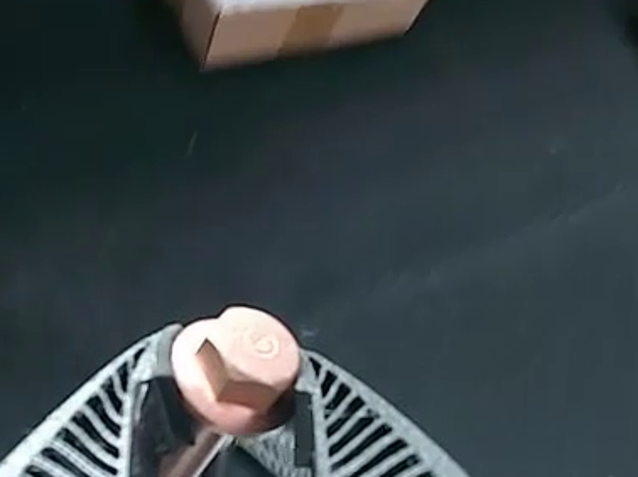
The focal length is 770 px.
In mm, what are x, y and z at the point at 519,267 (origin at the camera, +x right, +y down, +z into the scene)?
(145, 21, 563)

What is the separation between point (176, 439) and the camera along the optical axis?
12.3cm

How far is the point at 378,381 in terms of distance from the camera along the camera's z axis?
1.527 ft

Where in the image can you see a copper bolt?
[232,361]

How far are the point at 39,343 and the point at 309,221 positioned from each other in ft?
0.63

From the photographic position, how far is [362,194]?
542mm

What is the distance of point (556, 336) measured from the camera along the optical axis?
0.54 metres

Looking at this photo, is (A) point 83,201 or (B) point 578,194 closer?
(A) point 83,201

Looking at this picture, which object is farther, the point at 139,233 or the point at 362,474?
the point at 139,233

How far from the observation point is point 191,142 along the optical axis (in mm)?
506

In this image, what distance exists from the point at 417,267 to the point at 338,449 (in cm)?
42.4

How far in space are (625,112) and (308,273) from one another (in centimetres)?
39.7

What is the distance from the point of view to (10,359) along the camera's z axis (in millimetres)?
385

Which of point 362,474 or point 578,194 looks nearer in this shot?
point 362,474

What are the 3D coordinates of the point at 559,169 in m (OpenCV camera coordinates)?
(0.198, -0.057, 0.642)

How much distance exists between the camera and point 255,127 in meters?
0.54

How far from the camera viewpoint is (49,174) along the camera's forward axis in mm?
452

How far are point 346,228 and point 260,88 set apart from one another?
0.12m
